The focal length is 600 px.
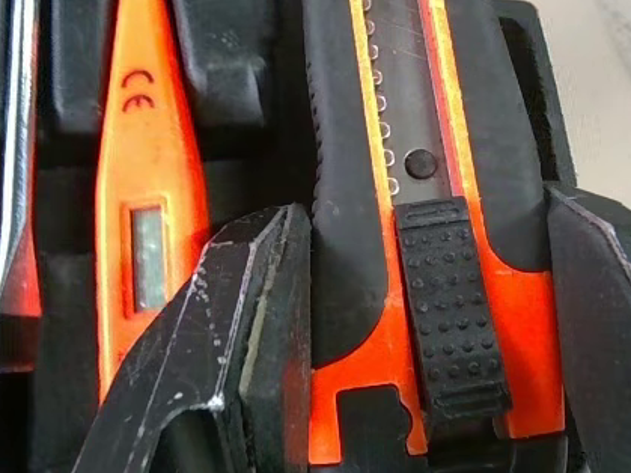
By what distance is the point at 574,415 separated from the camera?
8.7 centimetres

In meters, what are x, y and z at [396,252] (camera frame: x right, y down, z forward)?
(0.013, 0.002, 0.096)

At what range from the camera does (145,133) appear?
99 mm

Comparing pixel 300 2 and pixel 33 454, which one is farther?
pixel 300 2

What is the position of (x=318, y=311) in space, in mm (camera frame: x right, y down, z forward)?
(1, 11, 93)

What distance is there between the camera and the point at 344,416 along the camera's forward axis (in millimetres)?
89

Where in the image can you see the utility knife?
[390,110]

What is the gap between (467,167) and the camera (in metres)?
0.099

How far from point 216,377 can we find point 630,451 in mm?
47

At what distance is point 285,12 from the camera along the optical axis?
0.116m

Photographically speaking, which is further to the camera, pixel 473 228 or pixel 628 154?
pixel 628 154

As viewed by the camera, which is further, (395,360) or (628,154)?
(628,154)

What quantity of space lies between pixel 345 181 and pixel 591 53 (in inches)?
3.77

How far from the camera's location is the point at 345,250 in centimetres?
9.5

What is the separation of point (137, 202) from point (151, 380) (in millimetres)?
38

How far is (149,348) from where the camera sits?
6.8cm

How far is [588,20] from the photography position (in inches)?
6.09
